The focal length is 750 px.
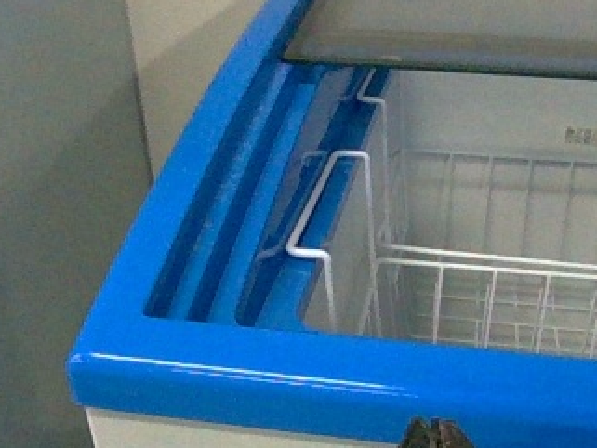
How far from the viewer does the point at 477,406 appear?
0.726ft

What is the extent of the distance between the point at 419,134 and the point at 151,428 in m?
0.53

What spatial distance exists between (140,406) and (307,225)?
6.17 inches

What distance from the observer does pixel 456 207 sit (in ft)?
2.52

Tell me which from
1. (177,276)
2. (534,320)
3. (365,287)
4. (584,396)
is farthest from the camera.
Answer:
(534,320)

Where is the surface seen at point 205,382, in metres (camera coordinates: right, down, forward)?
(-0.030, 0.052, 0.243)

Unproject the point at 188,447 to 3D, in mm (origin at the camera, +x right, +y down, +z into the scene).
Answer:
(-39, 79, 260)

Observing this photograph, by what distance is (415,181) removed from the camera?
2.498ft

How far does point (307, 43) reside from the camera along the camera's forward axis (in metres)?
0.44

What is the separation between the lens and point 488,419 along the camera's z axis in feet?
0.73

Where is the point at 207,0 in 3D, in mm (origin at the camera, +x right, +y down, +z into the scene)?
(-91, -225, 787)

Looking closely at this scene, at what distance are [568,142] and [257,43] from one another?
1.342ft

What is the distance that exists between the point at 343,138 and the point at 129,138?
1.281 feet

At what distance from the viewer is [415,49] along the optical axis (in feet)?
1.40

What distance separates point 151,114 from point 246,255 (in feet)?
1.87

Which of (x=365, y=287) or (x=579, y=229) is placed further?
(x=579, y=229)

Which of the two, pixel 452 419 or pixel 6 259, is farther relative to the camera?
pixel 6 259

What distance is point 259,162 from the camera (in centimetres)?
36.8

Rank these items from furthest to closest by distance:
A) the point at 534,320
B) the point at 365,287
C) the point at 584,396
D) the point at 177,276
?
the point at 534,320 > the point at 365,287 > the point at 177,276 > the point at 584,396

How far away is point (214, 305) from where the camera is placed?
0.974ft

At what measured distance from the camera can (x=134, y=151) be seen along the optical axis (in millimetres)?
835

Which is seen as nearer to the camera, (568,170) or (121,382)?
(121,382)

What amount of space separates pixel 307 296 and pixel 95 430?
0.11 meters
